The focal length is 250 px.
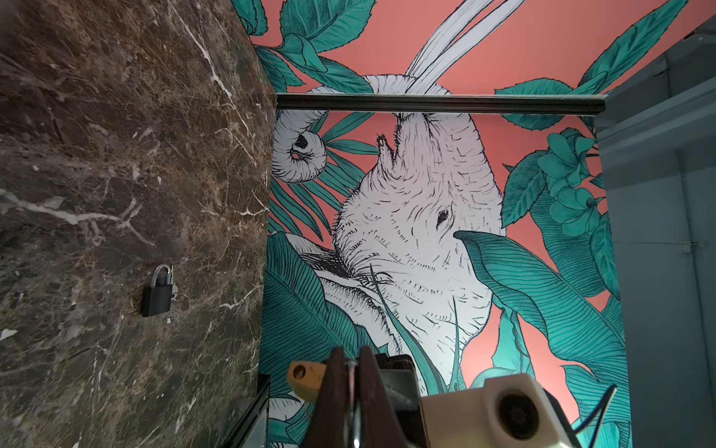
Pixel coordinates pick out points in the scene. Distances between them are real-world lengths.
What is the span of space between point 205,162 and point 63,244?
20.2 centimetres

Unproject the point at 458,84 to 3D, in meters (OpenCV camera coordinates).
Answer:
(0.301, -0.341, 0.695)

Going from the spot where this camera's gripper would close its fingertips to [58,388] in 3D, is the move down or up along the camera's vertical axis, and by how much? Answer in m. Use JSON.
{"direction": "down", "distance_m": 0.072}

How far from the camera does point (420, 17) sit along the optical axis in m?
0.512

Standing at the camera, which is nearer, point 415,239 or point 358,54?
point 358,54

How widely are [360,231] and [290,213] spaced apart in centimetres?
20.8

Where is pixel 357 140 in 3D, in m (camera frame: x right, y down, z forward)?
(0.021, -0.212, 0.756)

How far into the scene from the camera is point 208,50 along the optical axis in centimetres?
37.2

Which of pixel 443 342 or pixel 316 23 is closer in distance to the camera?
pixel 316 23

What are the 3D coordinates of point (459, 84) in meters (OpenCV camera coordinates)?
(0.304, -0.341, 0.695)

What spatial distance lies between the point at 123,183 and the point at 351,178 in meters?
0.552

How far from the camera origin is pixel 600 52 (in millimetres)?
587

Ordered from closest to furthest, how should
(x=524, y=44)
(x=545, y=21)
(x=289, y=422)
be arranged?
(x=545, y=21) < (x=524, y=44) < (x=289, y=422)

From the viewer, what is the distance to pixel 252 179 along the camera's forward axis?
0.537 metres

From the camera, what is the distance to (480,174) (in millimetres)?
732

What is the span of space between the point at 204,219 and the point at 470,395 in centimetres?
37.5

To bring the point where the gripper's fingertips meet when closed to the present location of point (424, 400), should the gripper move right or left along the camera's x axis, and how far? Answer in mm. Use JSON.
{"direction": "right", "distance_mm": 54}

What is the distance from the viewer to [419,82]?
0.694 m

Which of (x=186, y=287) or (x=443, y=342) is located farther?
(x=443, y=342)

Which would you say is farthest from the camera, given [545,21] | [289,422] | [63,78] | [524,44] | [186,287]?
[289,422]

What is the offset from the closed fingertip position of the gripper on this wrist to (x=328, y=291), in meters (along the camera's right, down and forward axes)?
(-0.061, 0.143, 0.605)

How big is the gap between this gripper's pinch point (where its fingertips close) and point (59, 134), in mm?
260

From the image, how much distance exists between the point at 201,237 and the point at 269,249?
0.358 m

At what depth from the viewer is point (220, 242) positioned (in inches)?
16.38

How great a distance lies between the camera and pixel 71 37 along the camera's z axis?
0.193 m

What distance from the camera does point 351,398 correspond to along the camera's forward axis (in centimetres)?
6.9

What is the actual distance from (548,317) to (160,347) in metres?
0.848
